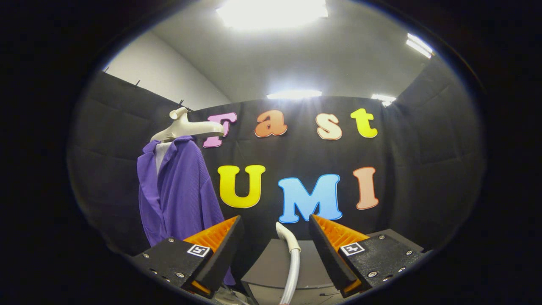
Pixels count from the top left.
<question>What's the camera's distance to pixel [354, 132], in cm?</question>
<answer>It's roughly 76.7 cm from the lens.</answer>
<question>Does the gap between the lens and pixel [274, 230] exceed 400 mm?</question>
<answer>yes</answer>
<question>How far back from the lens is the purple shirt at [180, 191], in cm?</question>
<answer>I'd estimate 27.9 cm.</answer>
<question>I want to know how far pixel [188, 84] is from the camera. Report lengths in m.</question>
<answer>1.567 m or so.</answer>
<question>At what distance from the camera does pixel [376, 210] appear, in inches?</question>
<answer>About 23.2 in.</answer>
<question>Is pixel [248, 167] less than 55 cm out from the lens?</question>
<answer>no</answer>
